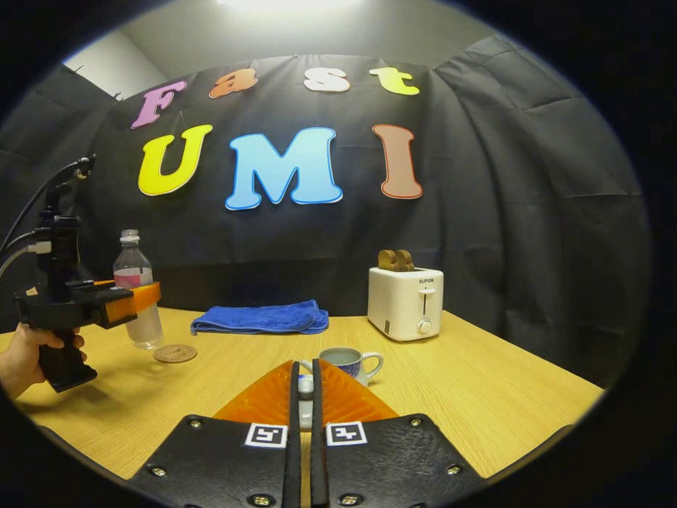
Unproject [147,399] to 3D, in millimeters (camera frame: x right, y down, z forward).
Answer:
(-249, 228, 171)

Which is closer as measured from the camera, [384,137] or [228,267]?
[228,267]

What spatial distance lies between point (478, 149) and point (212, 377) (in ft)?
3.457

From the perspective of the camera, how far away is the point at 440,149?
72.1cm

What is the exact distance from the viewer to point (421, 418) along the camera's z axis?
0.211 feet

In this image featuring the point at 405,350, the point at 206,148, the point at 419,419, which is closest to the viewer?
the point at 419,419

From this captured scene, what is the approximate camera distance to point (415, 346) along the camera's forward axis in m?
0.426

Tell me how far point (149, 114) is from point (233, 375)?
118.1cm

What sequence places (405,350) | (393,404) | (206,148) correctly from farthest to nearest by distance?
(206,148) > (405,350) > (393,404)

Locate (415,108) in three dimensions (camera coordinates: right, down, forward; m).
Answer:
(0.337, -0.655, 0.722)

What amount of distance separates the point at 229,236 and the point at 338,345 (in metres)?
0.456

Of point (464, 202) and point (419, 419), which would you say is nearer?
point (419, 419)

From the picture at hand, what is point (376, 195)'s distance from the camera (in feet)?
2.227

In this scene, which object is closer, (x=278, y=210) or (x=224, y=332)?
(x=224, y=332)

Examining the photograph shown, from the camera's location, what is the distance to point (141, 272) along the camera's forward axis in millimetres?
240

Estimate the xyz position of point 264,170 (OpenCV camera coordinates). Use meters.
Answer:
(-0.215, -0.289, 0.637)

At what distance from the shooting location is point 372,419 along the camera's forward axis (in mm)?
75

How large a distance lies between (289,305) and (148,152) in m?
0.830

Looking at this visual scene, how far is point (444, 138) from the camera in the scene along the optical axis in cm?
72.5

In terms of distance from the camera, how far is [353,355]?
0.969 feet

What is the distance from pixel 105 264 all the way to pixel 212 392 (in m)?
0.741

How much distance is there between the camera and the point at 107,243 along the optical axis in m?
0.523

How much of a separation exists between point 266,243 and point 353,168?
14.51 inches
